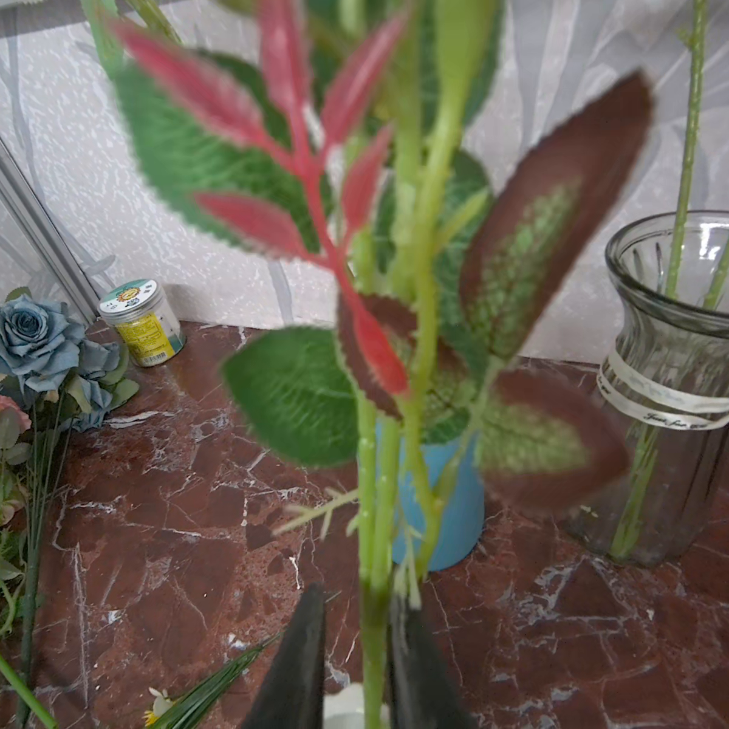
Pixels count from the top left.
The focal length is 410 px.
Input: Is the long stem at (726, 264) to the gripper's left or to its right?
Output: Right, no doubt.
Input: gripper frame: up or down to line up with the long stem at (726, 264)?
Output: You'd move up.
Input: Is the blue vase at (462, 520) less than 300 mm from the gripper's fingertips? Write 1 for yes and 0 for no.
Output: 1
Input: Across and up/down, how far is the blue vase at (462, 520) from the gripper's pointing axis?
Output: Move 0.075 m to the right and 0.132 m down.
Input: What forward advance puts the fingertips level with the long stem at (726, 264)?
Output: 0.162 m from the fingertips.
